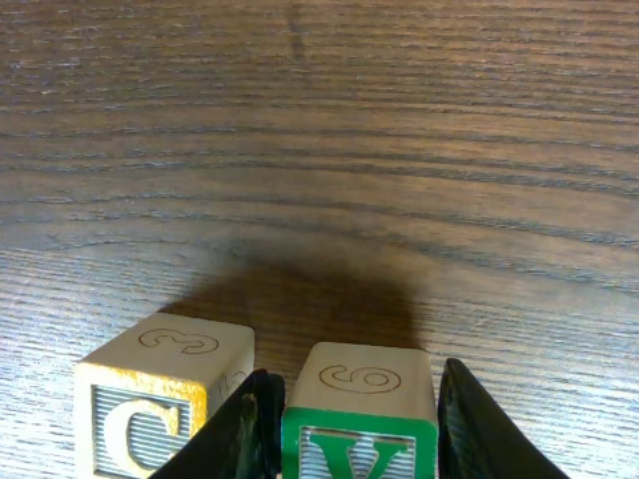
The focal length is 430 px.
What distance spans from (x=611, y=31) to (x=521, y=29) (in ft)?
0.062

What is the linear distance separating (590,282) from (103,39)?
13.3cm

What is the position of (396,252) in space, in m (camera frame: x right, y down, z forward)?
(0.019, 0.003, 0.105)

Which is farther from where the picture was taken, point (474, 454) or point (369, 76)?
point (369, 76)

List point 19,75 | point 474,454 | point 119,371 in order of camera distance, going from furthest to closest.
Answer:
point 19,75 → point 119,371 → point 474,454

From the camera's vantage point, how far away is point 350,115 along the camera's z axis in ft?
0.335

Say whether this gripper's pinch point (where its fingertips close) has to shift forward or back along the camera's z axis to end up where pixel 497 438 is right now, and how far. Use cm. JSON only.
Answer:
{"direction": "back", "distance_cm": 3.3}

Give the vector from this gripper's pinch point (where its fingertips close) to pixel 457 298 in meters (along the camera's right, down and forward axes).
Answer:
(0.029, -0.019, 0.009)

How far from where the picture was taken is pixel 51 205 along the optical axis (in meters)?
0.122

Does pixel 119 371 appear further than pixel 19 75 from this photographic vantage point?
No

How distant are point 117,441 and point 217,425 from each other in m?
0.039

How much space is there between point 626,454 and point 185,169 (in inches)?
5.19

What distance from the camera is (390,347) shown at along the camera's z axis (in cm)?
10.2

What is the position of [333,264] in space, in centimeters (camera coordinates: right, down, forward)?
(0.4, 0.6, 10.9)

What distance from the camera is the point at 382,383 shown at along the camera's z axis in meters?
0.086

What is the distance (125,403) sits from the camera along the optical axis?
92mm

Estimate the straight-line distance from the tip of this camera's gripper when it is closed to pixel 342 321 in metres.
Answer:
0.020

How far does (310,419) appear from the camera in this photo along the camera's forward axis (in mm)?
78

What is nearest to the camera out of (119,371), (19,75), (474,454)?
(474,454)

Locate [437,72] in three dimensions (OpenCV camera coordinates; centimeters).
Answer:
(2.7, -3.8, 9.7)

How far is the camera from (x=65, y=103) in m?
0.116

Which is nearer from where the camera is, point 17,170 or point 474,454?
point 474,454

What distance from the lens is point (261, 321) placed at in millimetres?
115

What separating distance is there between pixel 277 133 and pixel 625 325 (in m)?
0.095

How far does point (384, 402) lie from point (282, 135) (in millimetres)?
65

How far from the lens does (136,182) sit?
0.116 m

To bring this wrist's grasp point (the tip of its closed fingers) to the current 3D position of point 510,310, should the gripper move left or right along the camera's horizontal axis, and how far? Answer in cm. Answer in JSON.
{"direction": "right", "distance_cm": 4.1}
